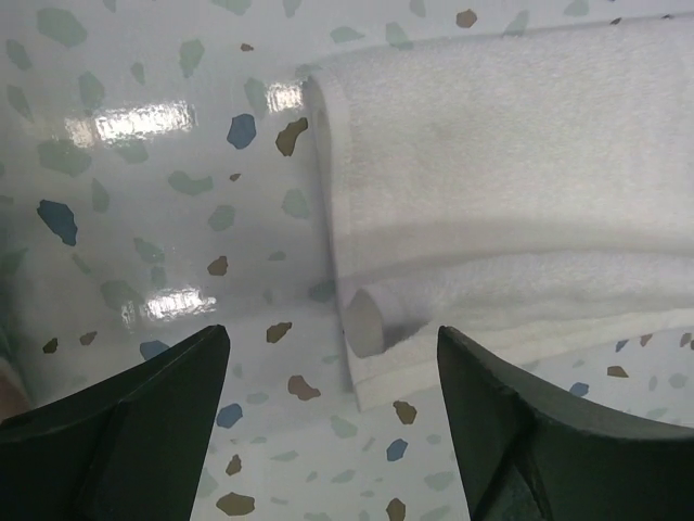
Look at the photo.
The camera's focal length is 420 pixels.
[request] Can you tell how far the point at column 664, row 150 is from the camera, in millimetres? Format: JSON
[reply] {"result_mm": 232}
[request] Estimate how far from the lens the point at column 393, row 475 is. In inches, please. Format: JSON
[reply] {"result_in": 10.0}
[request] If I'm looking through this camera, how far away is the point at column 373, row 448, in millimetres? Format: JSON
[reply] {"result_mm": 247}
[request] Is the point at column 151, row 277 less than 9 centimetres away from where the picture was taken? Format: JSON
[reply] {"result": false}
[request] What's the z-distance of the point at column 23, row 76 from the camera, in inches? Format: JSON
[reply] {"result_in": 6.6}
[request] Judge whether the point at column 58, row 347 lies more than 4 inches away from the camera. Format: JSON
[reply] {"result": true}
